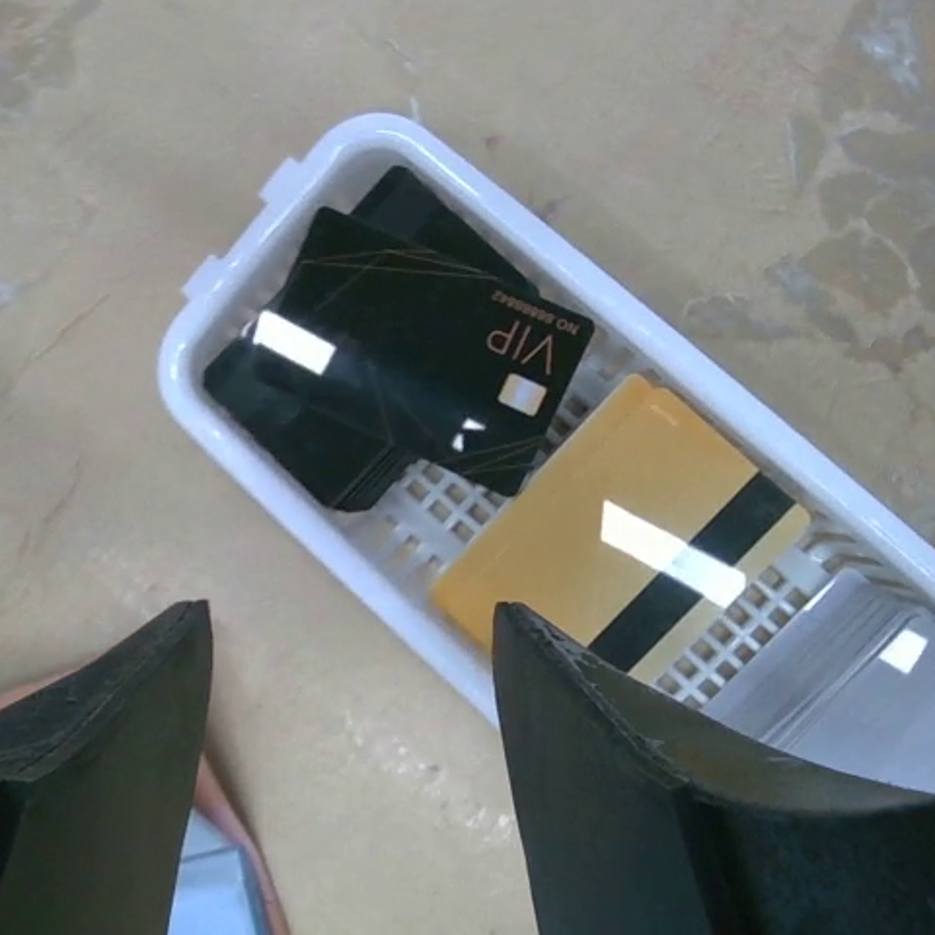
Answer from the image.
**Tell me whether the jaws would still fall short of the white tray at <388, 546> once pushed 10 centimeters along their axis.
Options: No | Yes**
No

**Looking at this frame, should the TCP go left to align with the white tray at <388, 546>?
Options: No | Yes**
No

